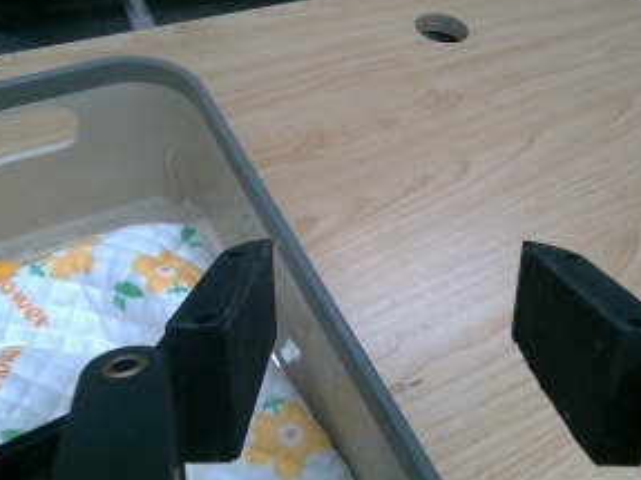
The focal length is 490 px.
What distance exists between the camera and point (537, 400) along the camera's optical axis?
0.759ft

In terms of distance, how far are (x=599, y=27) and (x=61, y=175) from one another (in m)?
0.483

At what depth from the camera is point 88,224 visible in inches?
10.79

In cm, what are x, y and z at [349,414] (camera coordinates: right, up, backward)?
(1.0, -5.9, -16.4)

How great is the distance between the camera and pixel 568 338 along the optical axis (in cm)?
8.0

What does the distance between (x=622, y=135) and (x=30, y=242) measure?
0.405 meters

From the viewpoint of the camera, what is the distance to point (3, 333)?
198 mm

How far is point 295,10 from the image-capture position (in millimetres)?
435

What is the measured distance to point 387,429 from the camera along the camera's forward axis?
139 mm

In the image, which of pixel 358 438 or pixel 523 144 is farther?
pixel 523 144

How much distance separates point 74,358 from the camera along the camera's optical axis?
7.93 inches

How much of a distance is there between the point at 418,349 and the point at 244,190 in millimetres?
121

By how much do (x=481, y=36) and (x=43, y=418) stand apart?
430 millimetres

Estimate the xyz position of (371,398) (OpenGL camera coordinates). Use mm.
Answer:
(16, -47, -143)

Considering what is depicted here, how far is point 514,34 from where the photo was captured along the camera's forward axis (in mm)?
436

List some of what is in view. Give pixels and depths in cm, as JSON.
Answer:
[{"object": "flowered quilted cloth", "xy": [45, 327], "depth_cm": 20.4}]

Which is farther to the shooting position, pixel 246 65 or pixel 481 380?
pixel 246 65

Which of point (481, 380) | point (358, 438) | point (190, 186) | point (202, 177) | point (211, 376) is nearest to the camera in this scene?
point (211, 376)
